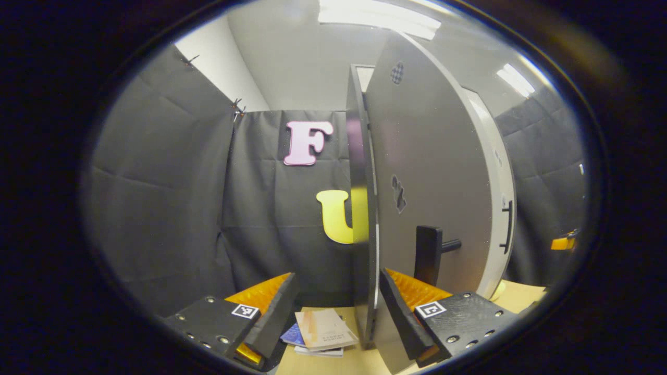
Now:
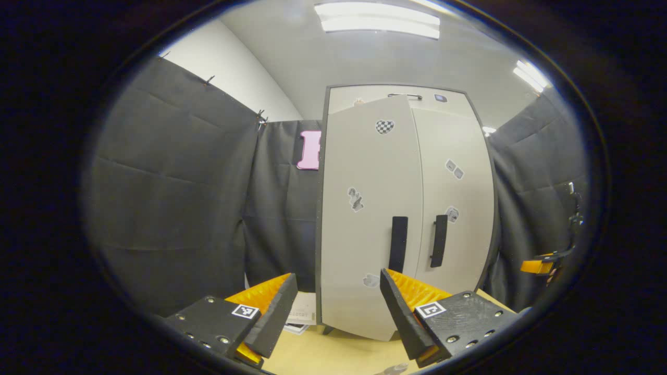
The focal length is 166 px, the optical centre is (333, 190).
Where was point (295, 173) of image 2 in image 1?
[282, 170]
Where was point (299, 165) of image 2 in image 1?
[286, 161]
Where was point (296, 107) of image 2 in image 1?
[268, 102]
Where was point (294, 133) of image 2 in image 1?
[278, 123]
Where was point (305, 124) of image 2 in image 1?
[291, 114]
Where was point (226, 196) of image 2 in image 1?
[200, 202]
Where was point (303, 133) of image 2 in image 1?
[290, 124]
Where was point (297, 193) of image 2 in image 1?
[288, 194]
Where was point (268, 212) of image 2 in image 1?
[253, 220]
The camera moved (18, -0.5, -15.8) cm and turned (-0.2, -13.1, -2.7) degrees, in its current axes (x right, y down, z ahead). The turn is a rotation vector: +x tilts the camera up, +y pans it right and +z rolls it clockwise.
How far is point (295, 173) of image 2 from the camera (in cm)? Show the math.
Same point in image 1: (282, 170)
Lens distortion: small
Without the rotation = (282, 170) rotated by (0.2, 13.1, 2.7) degrees = (322, 169)
Shift in x = 322 - 295 = 27 px
Pixels from centre = 322 - 333 = -11 px
Depth = (focal length * move right - pixels from centre * move ahead) / shift = (166 * 18 - (-11) * (-15.8)) / 27 = (2988 - 173.8) / 27 = 2814.2 / 27 = 104.2 cm
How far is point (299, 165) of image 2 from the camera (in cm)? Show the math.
Same point in image 1: (286, 161)
Lens distortion: small
Without the rotation = (286, 161) rotated by (0.2, 13.1, 2.7) degrees = (326, 160)
Shift in x = 326 - 299 = 27 px
Pixels from centre = 326 - 333 = -7 px
Depth = (focal length * move right - pixels from centre * move ahead) / shift = (166 * 18 - (-7) * (-15.8)) / 27 = (2988 - 110.6) / 27 = 2877.4 / 27 = 106.6 cm
